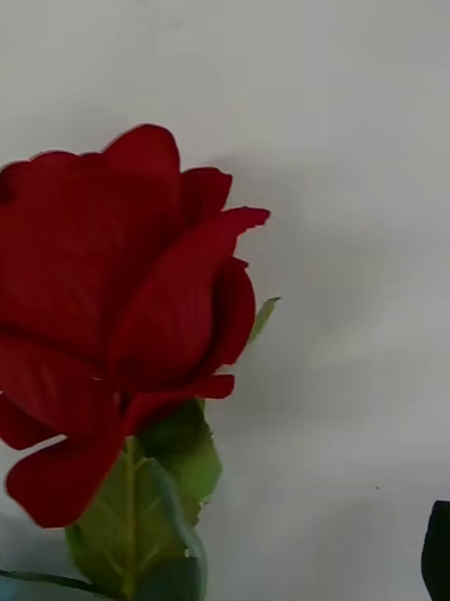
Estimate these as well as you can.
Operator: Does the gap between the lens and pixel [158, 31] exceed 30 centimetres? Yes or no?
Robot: No.
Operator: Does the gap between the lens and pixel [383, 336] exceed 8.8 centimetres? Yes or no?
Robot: Yes.
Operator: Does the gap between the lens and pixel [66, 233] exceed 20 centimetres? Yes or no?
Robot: No.
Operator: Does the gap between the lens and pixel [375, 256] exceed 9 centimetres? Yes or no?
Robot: Yes.
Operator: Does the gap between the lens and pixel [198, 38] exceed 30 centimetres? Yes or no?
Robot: No.
